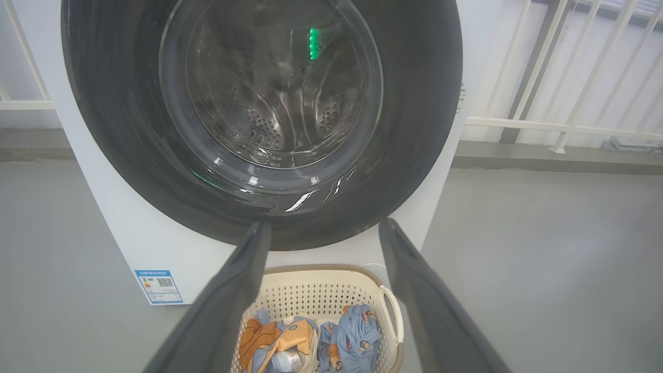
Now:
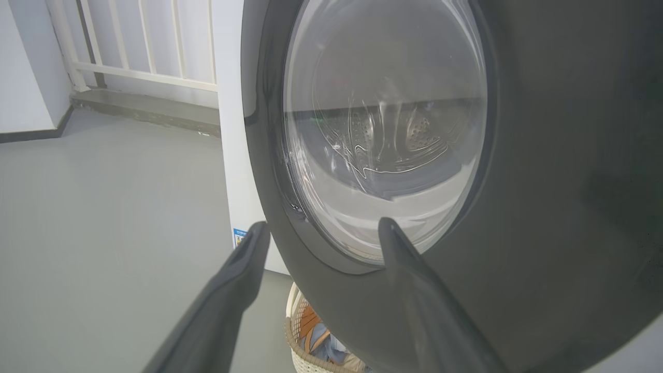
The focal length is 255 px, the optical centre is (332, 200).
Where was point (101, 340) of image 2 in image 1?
out of view
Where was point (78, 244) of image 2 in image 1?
out of view
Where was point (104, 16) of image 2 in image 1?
out of view
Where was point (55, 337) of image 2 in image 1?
out of view
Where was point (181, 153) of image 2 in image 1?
[64, 190]
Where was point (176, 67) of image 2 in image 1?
[36, 89]
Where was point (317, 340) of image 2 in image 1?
[257, 370]
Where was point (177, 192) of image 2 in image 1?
[65, 239]
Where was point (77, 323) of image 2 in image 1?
out of view
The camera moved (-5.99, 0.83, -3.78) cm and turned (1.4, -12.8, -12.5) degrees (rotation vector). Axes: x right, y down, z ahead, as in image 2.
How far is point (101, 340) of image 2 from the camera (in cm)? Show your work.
Match in image 1: out of view, so can't triangulate
Depth ≈ 47.5 cm
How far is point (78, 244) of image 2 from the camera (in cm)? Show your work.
Match in image 1: out of view, so can't triangulate
Depth ≈ 64.7 cm
